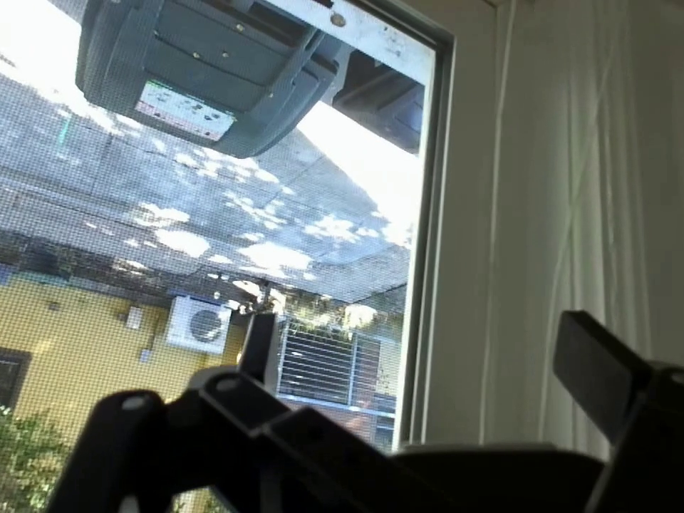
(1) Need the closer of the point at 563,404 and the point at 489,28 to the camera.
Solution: point at 563,404
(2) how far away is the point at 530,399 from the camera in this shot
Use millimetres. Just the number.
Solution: 257
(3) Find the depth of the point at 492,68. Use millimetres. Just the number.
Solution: 332
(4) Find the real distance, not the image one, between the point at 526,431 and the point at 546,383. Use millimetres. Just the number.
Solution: 25
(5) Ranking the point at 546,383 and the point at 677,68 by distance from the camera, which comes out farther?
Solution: point at 677,68
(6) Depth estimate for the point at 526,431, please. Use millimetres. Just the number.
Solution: 252
